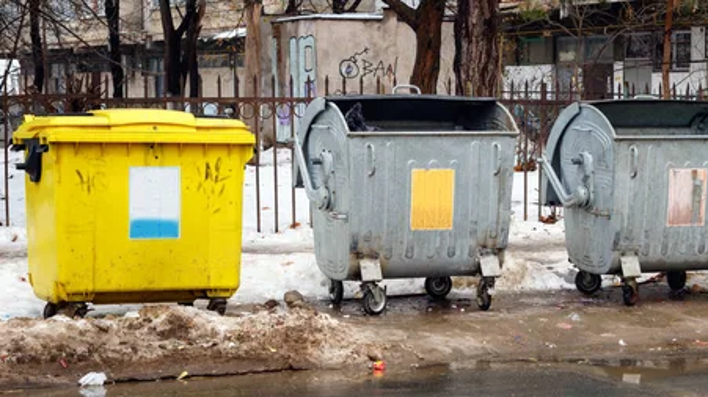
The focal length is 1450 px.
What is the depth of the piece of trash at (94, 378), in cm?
798.4
